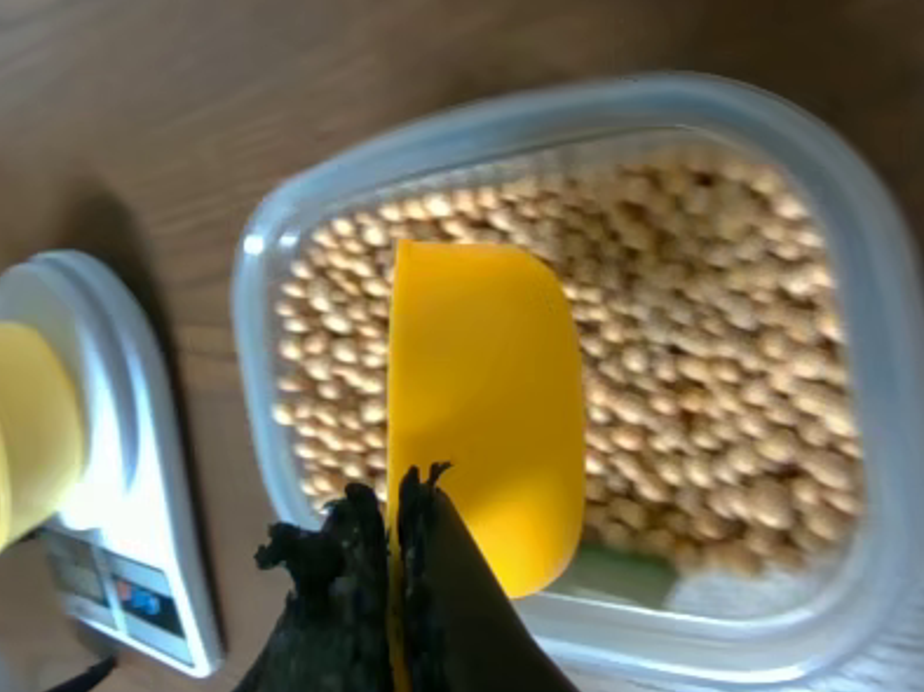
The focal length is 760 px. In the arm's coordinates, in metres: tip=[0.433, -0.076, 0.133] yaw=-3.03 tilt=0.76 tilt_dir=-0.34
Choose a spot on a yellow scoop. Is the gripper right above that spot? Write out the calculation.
Yellow scoop: pixel (507, 430)
Spot straight below the gripper: (473, 502)
Error right in the image ≈ 0.002 m
Error up in the image ≈ 0.010 m
Image right, in the arm's axes = (cos(yaw), sin(yaw)) = (cos(-3.03), sin(-3.03)) = (-0.994, -0.111)
Image up, in the arm's axes = (-sin(yaw), cos(yaw)) = (0.111, -0.994)
Move = error right × image right + error up × image up = 0.002 × (-0.994, -0.111) + 0.010 × (0.111, -0.994) = (-0.001, -0.010) m
Goal = tip + move = (0.433, -0.076) + (-0.001, -0.010) = (0.432, -0.086) m
Distance to move = √((-0.001)² + (-0.010)²) = 0.010 m
Lined up (within 0.02 m)? 0.010 < 0.02, so yes
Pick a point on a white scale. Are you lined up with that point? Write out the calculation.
White scale: pixel (123, 540)
Spot straight below the gripper: (473, 502)
Error right in the image ≈ -0.285 m
Error up in the image ≈ -0.137 m
Image right, in the arm's axes = (cos(yaw), sin(yaw)) = (cos(-3.03), sin(-3.03)) = (-0.994, -0.111)
Image up, in the arm's axes = (-sin(yaw), cos(yaw)) = (0.111, -0.994)
Move = error right × image right + error up × image up = -0.285 × (-0.994, -0.111) + (-0.137) × (0.111, -0.994) = (0.268, 0.168) m
Goal = tip + move = (0.433, -0.076) + (0.268, 0.168) = (0.701, 0.092) m
Distance to move = √(0.268² + 0.168²) = 0.316 m
Lined up (within 0.02 m)? 0.316 ≥ 0.02, so no
